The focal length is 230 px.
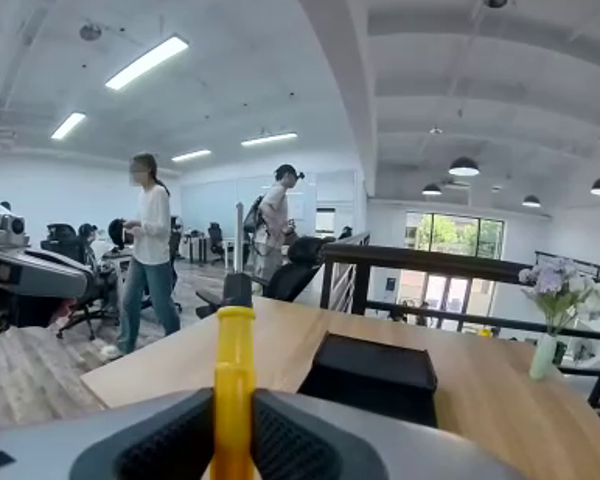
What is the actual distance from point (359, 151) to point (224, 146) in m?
3.91

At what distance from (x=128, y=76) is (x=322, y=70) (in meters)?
2.85

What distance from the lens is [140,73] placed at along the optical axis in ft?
6.58

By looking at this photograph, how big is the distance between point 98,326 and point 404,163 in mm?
7523

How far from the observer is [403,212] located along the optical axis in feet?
21.78

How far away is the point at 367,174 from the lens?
4.89 meters

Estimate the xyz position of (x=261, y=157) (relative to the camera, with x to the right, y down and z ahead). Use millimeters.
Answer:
(-909, -2148, 5965)

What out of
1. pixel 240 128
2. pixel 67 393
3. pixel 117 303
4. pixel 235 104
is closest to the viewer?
pixel 67 393

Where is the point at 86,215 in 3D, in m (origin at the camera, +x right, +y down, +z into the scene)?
(-4.523, -0.711, 3.727)

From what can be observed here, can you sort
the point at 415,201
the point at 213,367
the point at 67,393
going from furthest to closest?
the point at 415,201 → the point at 67,393 → the point at 213,367

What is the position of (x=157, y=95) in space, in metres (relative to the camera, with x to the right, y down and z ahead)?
(-2.371, -2.756, 3.450)

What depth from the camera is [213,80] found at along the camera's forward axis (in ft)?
11.35

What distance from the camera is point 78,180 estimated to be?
141.22 inches

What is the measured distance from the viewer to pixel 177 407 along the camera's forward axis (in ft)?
0.23

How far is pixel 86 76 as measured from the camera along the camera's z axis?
2.32 meters

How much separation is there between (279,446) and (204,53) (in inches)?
162.59

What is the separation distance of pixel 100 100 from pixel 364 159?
469.3 cm

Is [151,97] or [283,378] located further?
[151,97]

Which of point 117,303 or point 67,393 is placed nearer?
point 67,393

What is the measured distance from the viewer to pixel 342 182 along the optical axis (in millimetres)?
5671

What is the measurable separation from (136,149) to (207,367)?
6.36 metres

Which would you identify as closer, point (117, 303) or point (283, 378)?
point (283, 378)

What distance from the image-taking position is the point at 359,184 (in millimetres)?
5571
